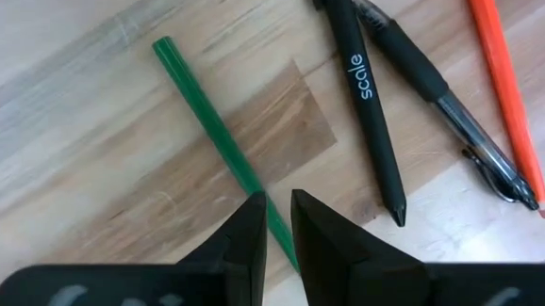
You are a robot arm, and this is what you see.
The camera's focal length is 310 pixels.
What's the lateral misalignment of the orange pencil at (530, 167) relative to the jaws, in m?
From here, 0.132m right.
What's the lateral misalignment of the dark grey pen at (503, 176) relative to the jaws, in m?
From here, 0.113m right.
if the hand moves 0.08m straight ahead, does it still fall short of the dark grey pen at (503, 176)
no
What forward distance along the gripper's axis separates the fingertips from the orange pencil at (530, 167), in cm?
The orange pencil at (530, 167) is 4.5cm ahead.
